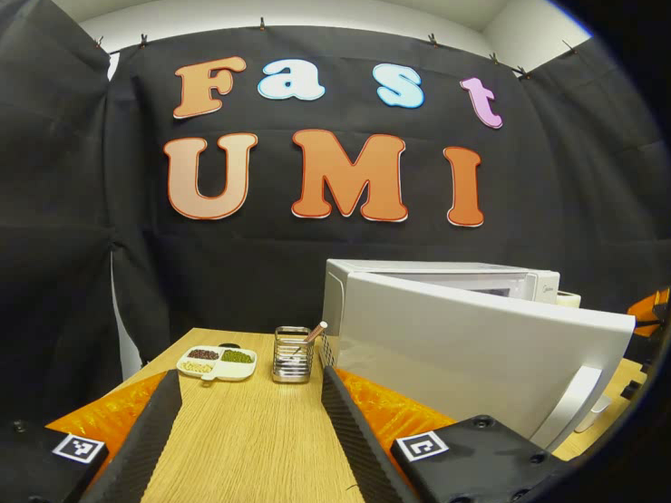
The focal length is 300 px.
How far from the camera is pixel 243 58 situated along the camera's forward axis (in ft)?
2.786

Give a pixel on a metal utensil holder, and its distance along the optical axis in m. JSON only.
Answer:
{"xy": [291, 354], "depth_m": 0.569}

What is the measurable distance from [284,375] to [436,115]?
42.45 inches

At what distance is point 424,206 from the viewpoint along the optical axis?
0.954 meters

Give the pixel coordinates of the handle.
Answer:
(577, 404)

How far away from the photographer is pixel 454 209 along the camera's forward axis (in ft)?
3.190

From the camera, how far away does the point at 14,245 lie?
1.164 ft

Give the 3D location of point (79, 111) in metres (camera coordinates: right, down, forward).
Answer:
(-0.782, -0.551, 0.560)

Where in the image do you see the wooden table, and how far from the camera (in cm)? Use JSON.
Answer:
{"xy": [246, 463], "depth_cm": 26.1}

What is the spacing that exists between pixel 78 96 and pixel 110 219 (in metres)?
0.537

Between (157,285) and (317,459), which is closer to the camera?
(317,459)

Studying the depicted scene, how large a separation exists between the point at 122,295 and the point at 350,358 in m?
0.861

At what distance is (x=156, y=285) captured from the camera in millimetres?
895

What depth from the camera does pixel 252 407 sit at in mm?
410

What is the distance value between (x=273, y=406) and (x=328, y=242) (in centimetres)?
58.8

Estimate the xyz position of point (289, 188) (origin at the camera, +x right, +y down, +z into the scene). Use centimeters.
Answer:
(-13.6, -22.1, 87.4)

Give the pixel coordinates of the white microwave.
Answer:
[436, 277]

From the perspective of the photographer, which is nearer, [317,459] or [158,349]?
[317,459]

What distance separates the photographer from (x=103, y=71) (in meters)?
0.656

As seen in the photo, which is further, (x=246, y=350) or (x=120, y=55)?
(x=120, y=55)

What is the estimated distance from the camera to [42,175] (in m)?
0.443
